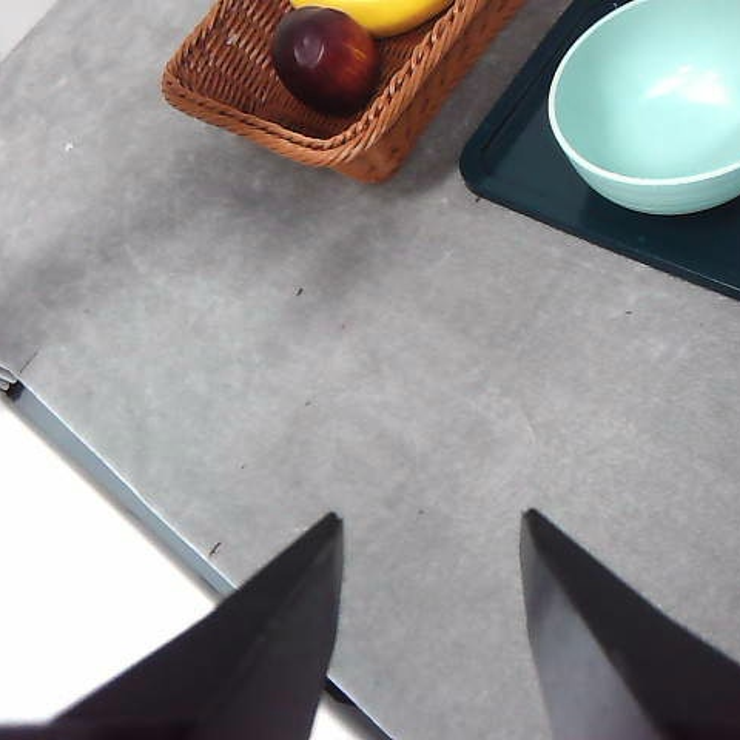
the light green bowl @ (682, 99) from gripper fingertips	13.5 in
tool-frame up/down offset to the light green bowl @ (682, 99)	up by 2.8 in
